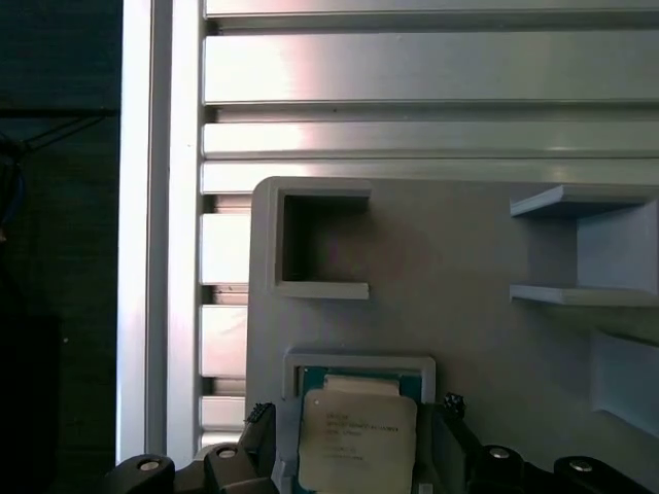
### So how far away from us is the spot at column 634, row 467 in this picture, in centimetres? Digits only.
16.4

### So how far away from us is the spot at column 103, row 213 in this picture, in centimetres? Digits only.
103.9

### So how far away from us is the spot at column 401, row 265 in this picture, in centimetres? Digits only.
17.0

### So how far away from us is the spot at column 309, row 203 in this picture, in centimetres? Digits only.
14.8

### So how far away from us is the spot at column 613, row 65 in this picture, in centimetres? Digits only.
17.4

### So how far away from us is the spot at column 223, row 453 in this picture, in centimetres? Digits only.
11.0

